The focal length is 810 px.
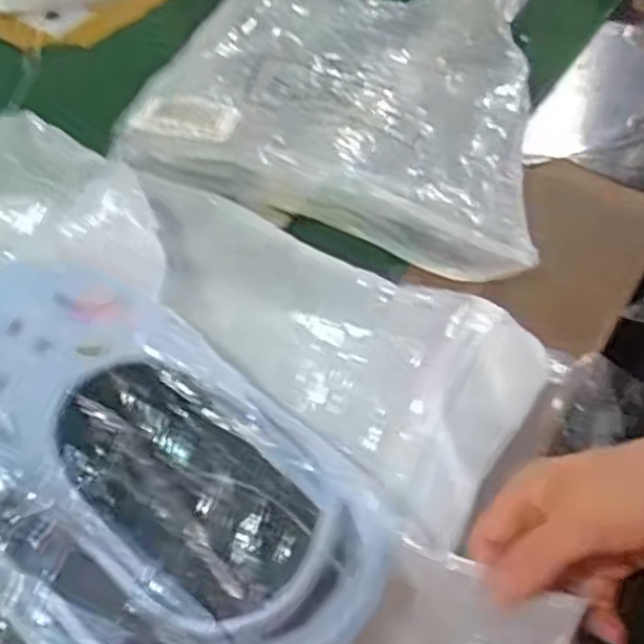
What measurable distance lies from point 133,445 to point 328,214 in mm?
256

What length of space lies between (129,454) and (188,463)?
0.022 meters

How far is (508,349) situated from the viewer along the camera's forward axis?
0.403 metres

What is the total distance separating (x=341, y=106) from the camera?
532mm

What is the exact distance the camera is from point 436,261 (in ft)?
1.716

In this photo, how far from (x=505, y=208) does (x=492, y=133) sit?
7.3 centimetres

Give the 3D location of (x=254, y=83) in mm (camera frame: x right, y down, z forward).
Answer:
(-45, -159, 534)

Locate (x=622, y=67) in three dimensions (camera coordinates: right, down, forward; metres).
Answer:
(0.269, -0.227, 0.705)

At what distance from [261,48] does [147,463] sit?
36.0cm

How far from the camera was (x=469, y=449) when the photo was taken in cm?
38.4

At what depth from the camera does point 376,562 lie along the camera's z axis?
1.070ft

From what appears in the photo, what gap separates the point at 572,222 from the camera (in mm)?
609

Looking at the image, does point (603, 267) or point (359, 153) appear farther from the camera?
point (603, 267)

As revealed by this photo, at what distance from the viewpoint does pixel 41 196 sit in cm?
46.3

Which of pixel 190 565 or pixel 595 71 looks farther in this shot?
pixel 595 71

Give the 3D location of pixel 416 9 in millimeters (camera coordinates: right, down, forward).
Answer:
(81, -266, 677)

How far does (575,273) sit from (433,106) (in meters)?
0.171

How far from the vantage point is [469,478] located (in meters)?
0.378

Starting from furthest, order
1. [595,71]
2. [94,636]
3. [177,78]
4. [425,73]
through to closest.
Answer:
1. [595,71]
2. [425,73]
3. [177,78]
4. [94,636]

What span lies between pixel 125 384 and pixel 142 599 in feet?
0.262

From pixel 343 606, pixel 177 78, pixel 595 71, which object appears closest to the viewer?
pixel 343 606

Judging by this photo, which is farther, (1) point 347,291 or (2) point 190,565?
(1) point 347,291

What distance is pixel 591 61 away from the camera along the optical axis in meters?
0.705
